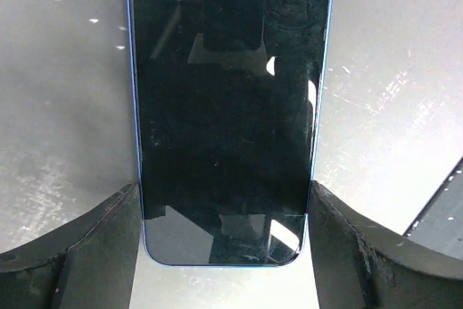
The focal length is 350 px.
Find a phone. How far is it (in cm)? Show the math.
Pixel: (230, 9)
Edge pixels: (136, 100), (317, 100)
Span in the image = 317 - 136 = 181 px
Physical span: about 6.8 cm
Depth = focal length * physical span / span in the image = 350 * 6.8 / 181 = 13.1 cm
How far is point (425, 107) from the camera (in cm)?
17.7
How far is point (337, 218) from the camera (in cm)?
10.6
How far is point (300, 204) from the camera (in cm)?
14.8
